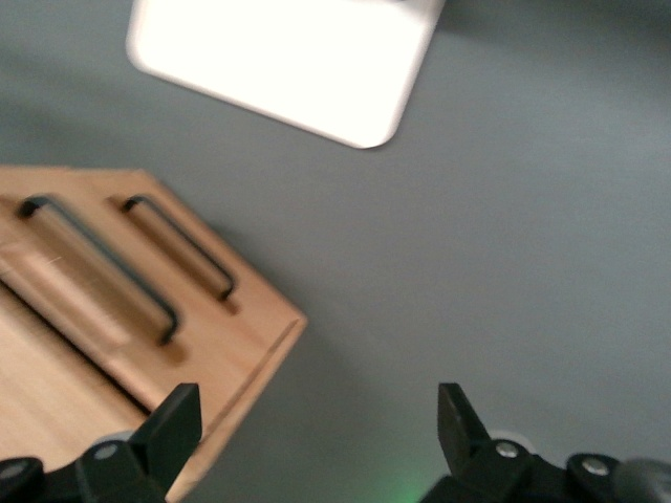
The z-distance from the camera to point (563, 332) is 56.3 centimeters.
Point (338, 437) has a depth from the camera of 65.7 centimeters.
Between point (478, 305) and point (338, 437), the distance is 31.4 centimeters.
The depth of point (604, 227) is 52.4 centimeters.
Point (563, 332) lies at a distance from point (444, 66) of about 39.7 centimeters.
